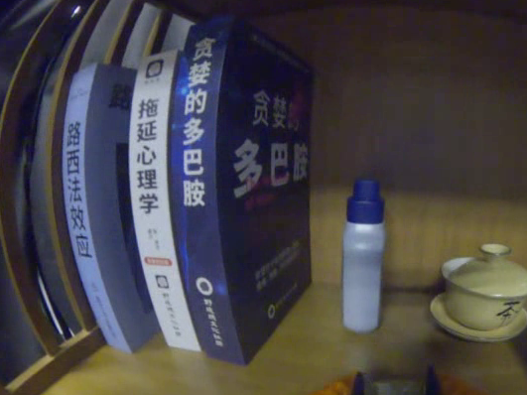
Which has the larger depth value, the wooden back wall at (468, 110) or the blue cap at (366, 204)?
The wooden back wall, it's more distant.
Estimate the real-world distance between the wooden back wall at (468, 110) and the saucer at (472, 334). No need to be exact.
About 25 centimetres apart.
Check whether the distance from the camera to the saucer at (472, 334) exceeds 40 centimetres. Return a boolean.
false
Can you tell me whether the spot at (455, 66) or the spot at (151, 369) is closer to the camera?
The spot at (151, 369), by the look of it.
